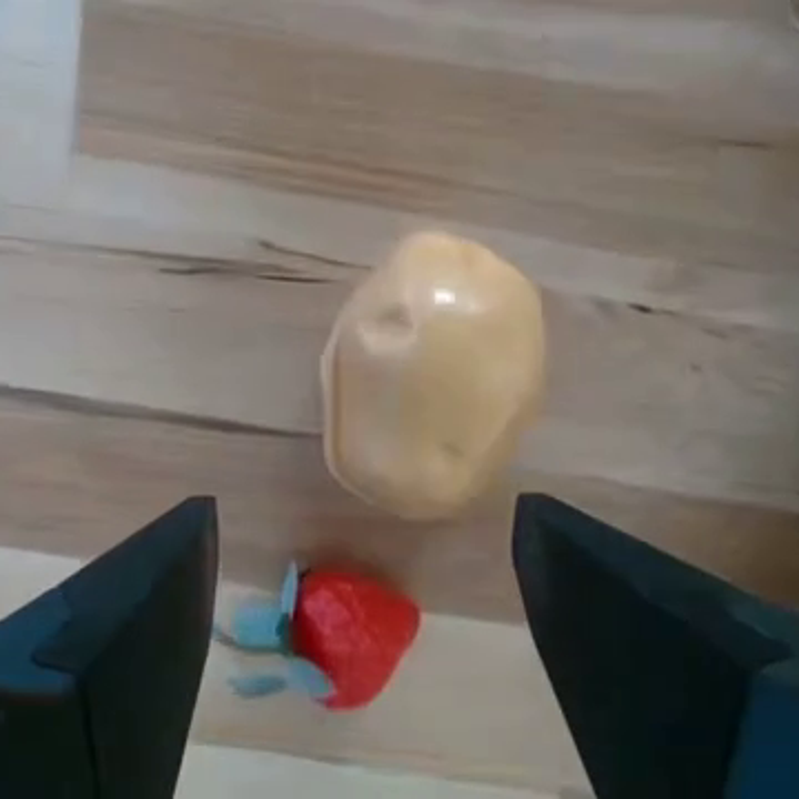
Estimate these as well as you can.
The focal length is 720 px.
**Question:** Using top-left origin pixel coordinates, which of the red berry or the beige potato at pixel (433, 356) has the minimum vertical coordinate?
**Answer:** the beige potato

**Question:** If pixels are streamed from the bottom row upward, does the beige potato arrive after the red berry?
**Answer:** yes

